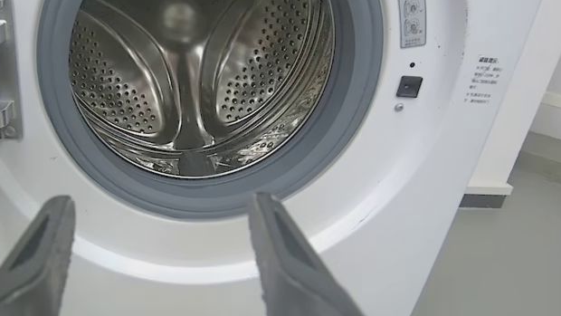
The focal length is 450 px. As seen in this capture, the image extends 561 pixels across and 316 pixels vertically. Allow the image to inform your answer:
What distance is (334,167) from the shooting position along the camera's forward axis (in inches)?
21.01

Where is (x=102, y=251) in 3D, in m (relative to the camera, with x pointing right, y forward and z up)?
(-0.208, 0.493, -0.110)

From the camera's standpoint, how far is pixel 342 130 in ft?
1.68

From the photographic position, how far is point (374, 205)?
0.55 meters

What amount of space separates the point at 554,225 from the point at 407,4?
1152mm

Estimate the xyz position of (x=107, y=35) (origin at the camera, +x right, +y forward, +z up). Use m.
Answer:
(-0.299, 0.743, 0.216)

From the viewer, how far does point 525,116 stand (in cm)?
136.7

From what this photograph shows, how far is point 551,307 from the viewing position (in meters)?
1.04

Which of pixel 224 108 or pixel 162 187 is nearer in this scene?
pixel 162 187

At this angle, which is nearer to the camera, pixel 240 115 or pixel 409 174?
pixel 409 174

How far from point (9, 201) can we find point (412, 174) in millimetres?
440

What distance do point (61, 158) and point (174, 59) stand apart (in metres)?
0.41

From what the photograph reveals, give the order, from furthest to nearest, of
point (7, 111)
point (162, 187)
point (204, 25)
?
1. point (204, 25)
2. point (162, 187)
3. point (7, 111)

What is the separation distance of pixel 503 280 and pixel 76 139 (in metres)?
1.00

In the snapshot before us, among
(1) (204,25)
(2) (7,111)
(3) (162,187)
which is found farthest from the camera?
(1) (204,25)

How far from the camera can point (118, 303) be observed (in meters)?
0.52

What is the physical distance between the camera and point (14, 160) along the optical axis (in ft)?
1.39

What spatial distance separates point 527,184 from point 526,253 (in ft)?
1.56

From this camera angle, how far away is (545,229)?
135.2cm

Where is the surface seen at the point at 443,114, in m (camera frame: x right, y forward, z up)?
(0.163, 0.516, 0.044)

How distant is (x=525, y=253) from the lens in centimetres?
121.8

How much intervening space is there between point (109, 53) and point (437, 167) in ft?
1.81
